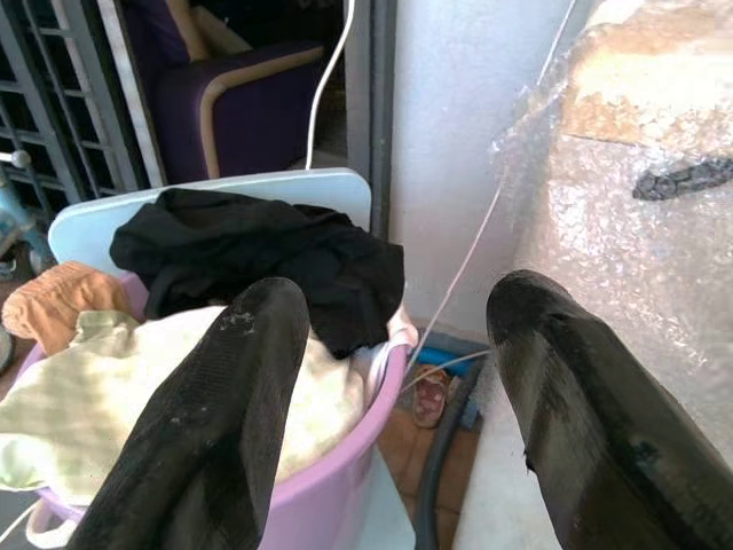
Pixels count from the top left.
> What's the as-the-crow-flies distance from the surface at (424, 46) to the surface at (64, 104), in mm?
924mm
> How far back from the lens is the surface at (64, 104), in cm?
116.1cm
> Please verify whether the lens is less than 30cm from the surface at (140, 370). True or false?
False
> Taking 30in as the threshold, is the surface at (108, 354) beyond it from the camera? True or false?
False
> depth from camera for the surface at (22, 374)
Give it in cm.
37.3cm
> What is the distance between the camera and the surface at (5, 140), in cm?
127.3cm
